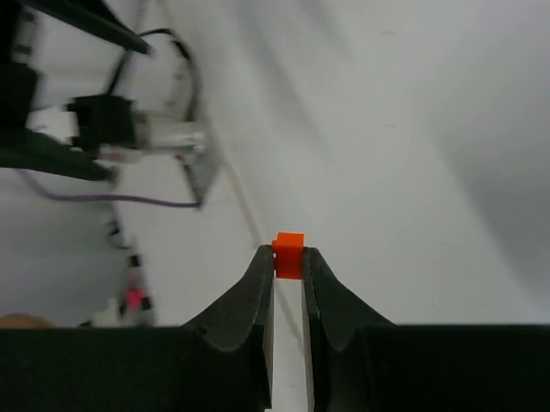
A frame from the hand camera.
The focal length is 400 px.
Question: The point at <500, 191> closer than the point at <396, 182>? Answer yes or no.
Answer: yes

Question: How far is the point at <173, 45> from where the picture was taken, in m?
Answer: roughly 0.642 metres

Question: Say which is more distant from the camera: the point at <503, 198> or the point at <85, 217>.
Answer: the point at <85, 217>

